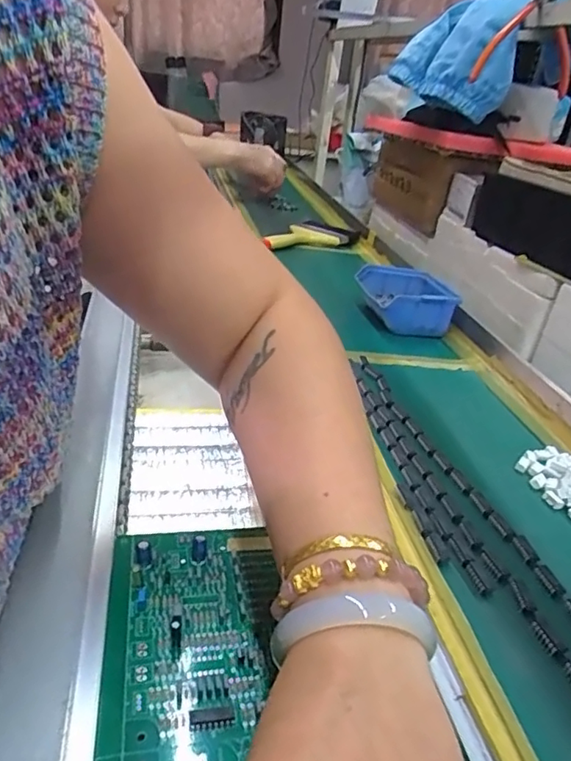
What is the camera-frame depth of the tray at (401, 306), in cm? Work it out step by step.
Edges: (355, 279), (460, 300)
Real size across the line of sight ≈ 12.7 cm
Size in pixels = √((460 − 355)² + (300 − 279)²) = 107 px
Focal length ≈ 570 px
Depth = focal length × real size ÷ size in pixels = 570 × 12.7 ÷ 107 = 67.7 cm
